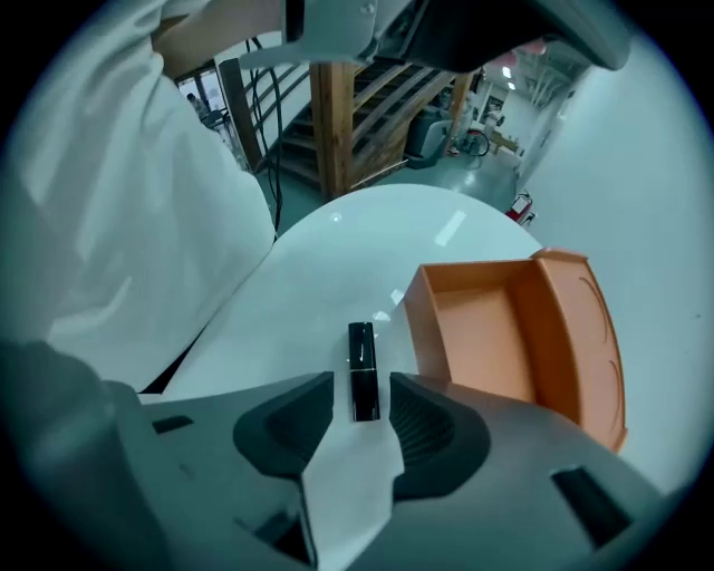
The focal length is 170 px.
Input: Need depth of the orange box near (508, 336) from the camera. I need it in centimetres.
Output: Roughly 14 centimetres.
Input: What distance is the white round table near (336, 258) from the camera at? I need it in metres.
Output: Around 0.19 metres.
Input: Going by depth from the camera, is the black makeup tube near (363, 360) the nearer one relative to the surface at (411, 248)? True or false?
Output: True
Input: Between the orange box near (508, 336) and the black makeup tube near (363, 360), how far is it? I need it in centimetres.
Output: Roughly 15 centimetres.
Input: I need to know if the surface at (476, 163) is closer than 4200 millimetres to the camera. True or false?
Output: True
